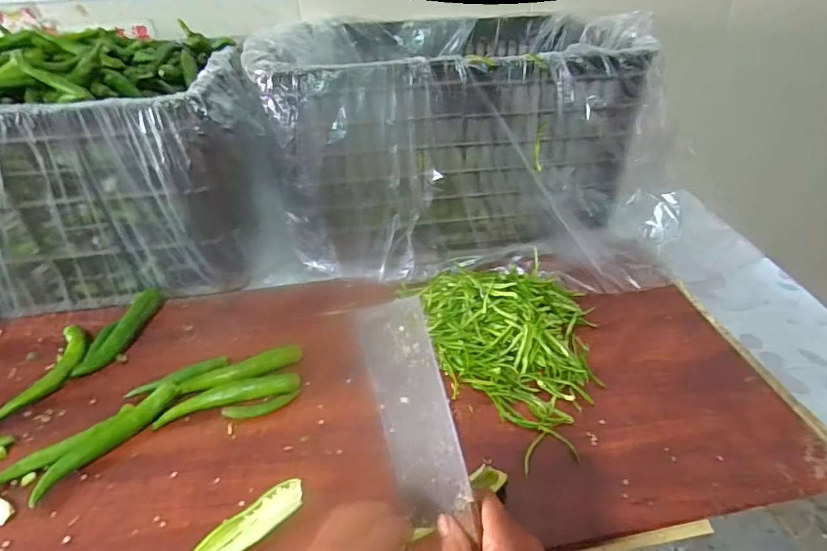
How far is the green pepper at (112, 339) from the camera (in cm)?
56.3
